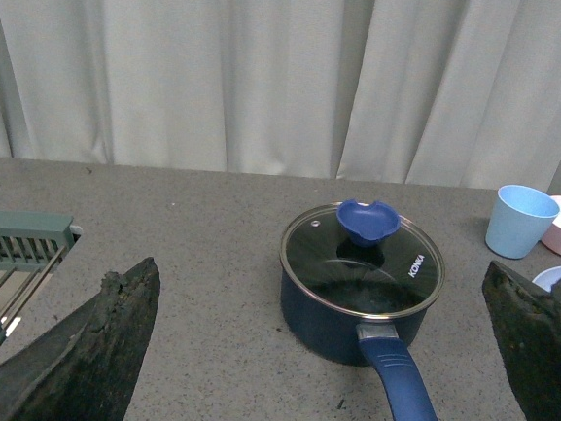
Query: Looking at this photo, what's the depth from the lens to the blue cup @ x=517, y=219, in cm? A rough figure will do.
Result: I'd say 51 centimeters.
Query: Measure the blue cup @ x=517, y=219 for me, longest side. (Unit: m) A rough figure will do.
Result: 0.10 meters or so.
